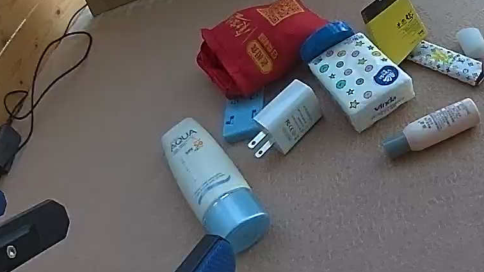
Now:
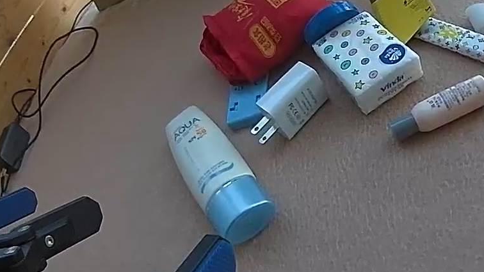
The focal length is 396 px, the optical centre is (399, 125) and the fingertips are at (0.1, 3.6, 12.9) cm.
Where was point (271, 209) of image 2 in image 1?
[266, 221]
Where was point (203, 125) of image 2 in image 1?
[200, 137]
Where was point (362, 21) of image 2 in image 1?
[357, 42]
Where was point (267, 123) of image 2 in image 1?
[263, 138]
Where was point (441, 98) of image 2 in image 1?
[432, 120]
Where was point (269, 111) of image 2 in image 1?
[267, 126]
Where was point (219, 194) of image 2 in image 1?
[216, 206]
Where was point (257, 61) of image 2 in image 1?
[254, 76]
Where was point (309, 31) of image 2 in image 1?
[306, 50]
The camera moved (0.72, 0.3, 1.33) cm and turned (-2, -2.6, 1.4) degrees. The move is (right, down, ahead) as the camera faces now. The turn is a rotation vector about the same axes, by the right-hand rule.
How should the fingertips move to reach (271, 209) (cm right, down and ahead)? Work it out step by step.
In image 1: (266, 221)
Lens distortion: large, but it mostly cancels out here
With the camera's turn undone = (266, 221) rotated by (2, 2.6, -1.4) degrees = (289, 208)
Shift in x = 289 - 271 = 18 px
Pixels from centre = 289 - 399 = -110 px
Depth = (focal length · move right - pixels from centre · move ahead) / shift = (396 · 0.72 - (-110) · 1.33) / 18 = (285.12 - (-146.3)) / 18 = 431.42 / 18 = 24.0 cm
Right of the camera ≈ -8.1 cm
Down from the camera ≈ 5.3 cm
From the fingertips = (right, down, depth) - fingertips = (-8.1, 5.3, 24.0) - (0.1, 3.6, 12.9) = (-8.2, 1.7, 11.1) cm
Between the fingers? no
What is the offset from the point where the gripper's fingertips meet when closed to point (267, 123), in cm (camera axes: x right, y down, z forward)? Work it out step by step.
In image 1: (263, 138)
Lens distortion: small
With the camera's turn undone = (263, 138) rotated by (2, 2.6, -1.4) degrees = (283, 127)
Shift in x = 283 - 267 = 16 px
Pixels from centre = 283 - 399 = -116 px
Depth = (focal length · move right - pixels from centre · move ahead) / shift = (396 · 0.72 - (-116) · 1.33) / 16 = (285.12 - (-154.28)) / 16 = 439.4 / 16 = 27.5 cm
Right of the camera ≈ -9.5 cm
Down from the camera ≈ -0.2 cm
From the fingertips = (right, down, depth) - fingertips = (-9.5, -0.2, 27.5) - (0.1, 3.6, 12.9) = (-9.6, -3.8, 14.6) cm
Between the fingers? no
